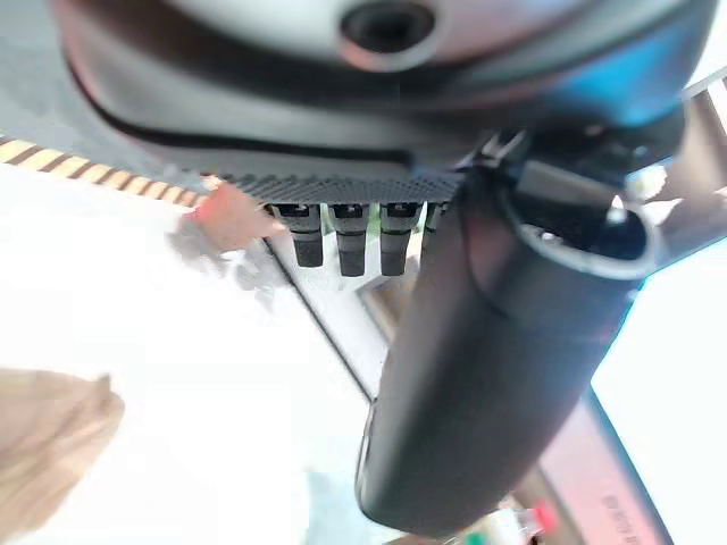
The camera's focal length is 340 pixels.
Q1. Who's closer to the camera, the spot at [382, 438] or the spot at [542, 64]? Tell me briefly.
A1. the spot at [542, 64]

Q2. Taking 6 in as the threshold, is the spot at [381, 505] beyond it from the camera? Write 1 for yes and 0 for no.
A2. 0

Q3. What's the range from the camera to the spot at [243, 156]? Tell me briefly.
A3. Roughly 2.4 in.

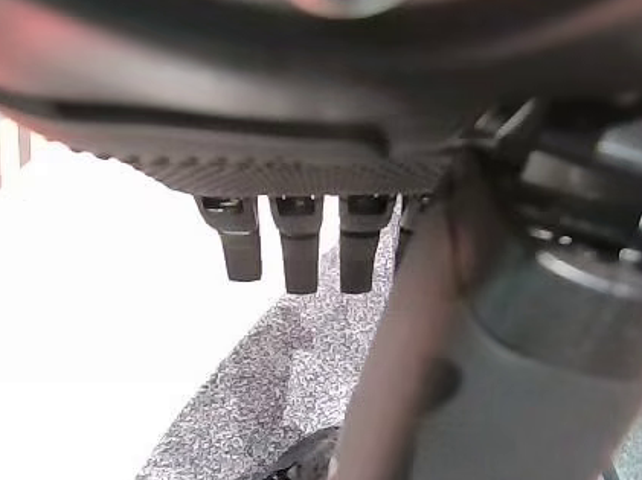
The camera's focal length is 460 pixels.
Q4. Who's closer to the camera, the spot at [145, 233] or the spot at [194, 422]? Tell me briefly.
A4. the spot at [194, 422]

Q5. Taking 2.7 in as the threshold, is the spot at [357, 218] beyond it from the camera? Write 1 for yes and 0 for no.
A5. 1

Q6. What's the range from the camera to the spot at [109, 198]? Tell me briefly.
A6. Roughly 26.4 in.

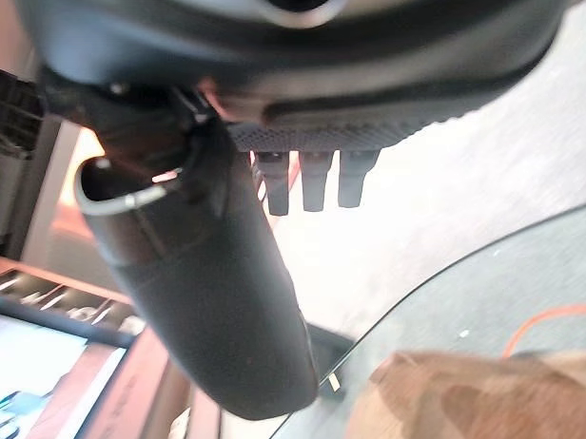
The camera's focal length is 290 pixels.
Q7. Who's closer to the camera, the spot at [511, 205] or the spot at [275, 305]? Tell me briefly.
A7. the spot at [275, 305]

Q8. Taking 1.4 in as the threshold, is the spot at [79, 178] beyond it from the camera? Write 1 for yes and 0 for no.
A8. 1

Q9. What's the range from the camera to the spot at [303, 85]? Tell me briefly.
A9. Roughly 2.0 in.

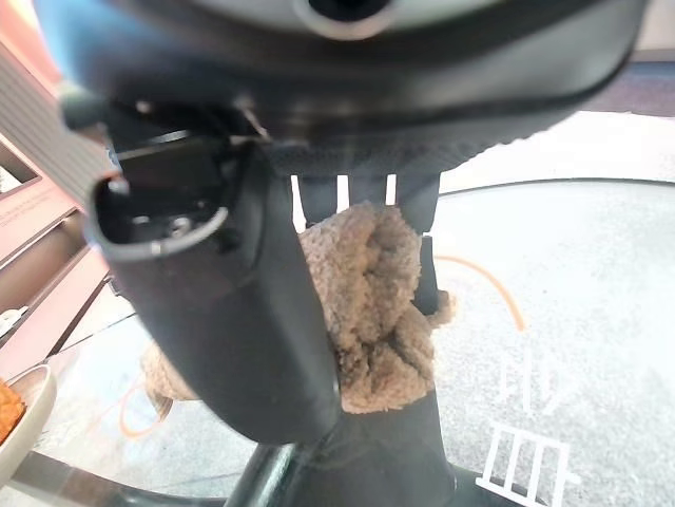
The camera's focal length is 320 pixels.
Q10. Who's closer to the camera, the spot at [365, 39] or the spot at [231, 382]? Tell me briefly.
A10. the spot at [365, 39]

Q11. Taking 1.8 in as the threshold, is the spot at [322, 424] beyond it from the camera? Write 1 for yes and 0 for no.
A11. 1

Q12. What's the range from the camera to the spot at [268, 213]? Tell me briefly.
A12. Roughly 2.4 in.

